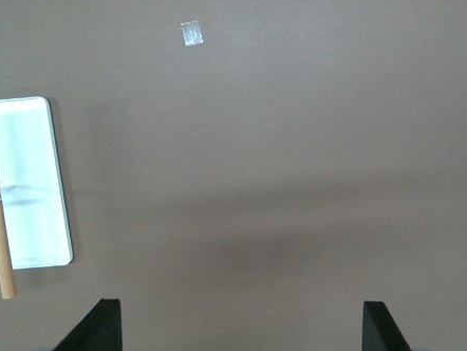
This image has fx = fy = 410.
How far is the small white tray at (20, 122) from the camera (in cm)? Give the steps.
Real size ≈ 24.3 cm
Edges: (15, 98), (44, 267)
Apparent size = sqrt((44 - 15)^2 + (267 - 98)^2) = 171 px
Depth = focal length * real size / apparent size = 410 * 24.3 / 171 = 58.3 cm
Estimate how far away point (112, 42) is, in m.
0.551
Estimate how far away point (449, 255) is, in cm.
59.0
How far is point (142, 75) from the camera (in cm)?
55.7
